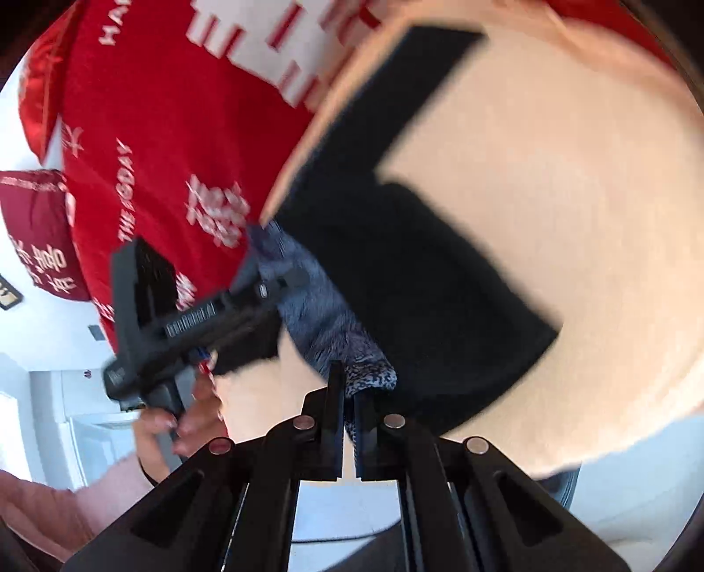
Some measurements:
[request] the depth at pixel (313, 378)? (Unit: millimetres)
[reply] 368 mm
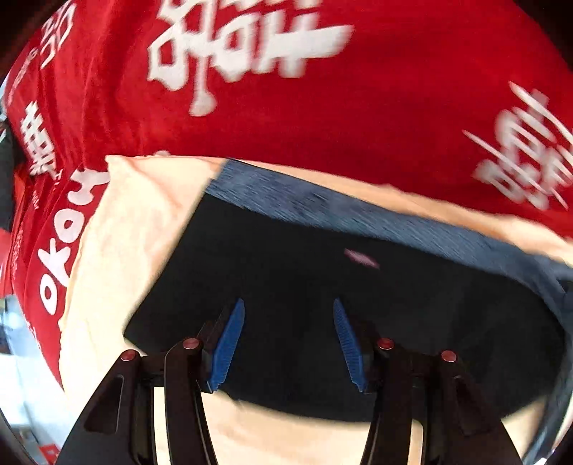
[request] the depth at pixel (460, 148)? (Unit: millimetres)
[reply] 158 mm
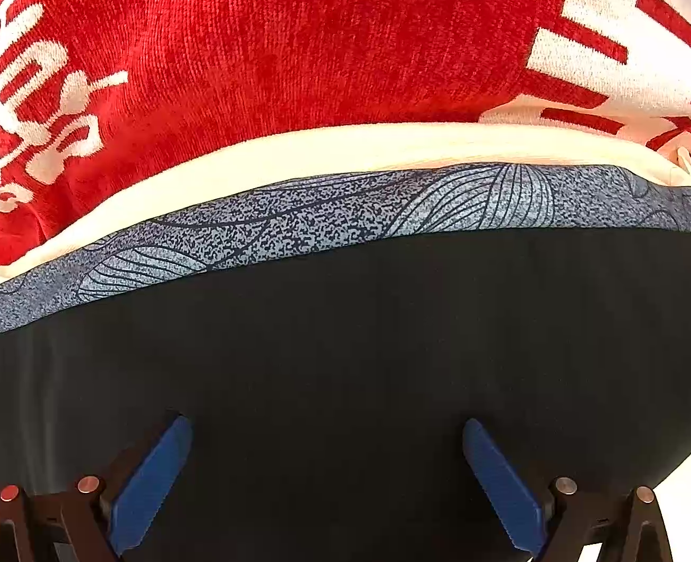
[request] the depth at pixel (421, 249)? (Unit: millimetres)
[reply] 155 mm
